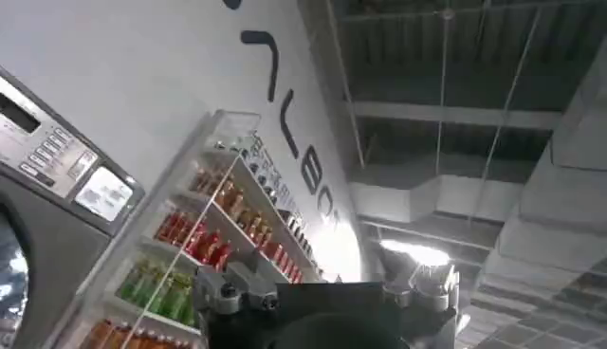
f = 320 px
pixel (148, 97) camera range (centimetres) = 169
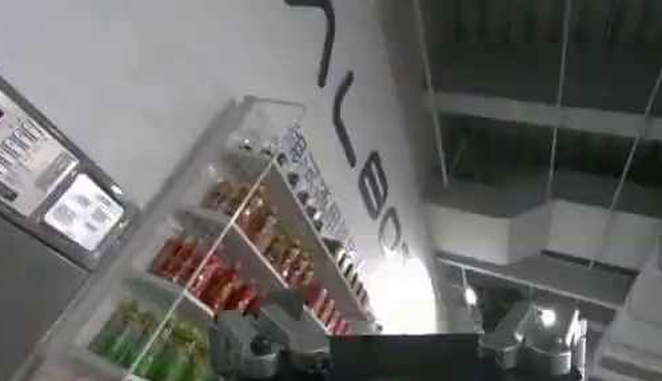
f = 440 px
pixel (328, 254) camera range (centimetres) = 264
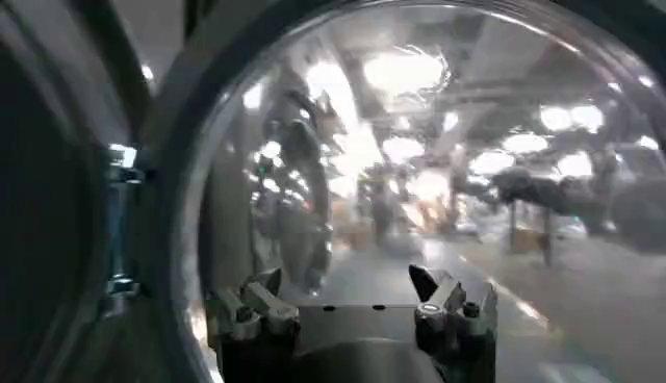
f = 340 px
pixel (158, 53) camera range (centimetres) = 38
